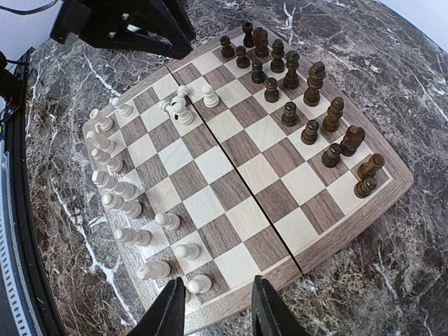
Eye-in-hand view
gripper line-up move for the white pawn located at column 211, row 97 ... Left: 0.3 in, up: 1.9 in
L/R of the chessboard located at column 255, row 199 w.r.t. gripper ... Right
forward gap from the jaw tips along the gripper's axis to the chessboard ... 4.5 in
the white pawn located at column 211, row 97 depth along approach from the gripper tips ... 7.5 in
